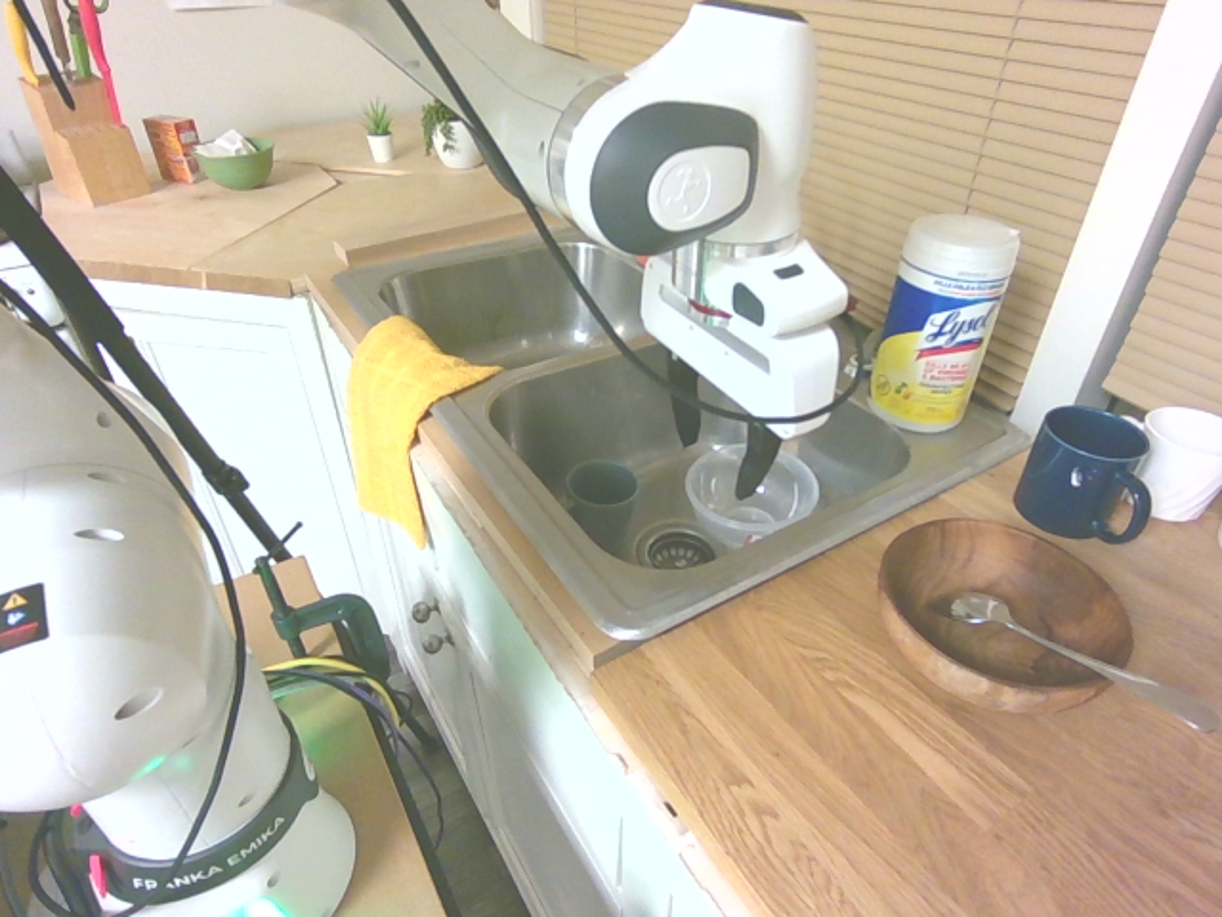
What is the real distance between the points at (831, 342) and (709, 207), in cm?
13.1
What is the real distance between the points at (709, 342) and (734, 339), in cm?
2.9
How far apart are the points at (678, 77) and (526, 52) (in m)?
0.110
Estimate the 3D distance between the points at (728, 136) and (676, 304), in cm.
19.5
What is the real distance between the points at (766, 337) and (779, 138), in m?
0.119
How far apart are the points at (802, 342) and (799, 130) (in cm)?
12.8
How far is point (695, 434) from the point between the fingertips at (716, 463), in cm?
4.0
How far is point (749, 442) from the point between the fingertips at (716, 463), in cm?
7.8
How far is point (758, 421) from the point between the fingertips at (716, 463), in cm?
10.2
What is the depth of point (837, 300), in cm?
48.4
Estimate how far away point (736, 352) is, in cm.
54.0
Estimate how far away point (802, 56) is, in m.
0.429
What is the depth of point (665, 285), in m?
0.601
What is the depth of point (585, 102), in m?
0.416
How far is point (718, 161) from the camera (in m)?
0.412
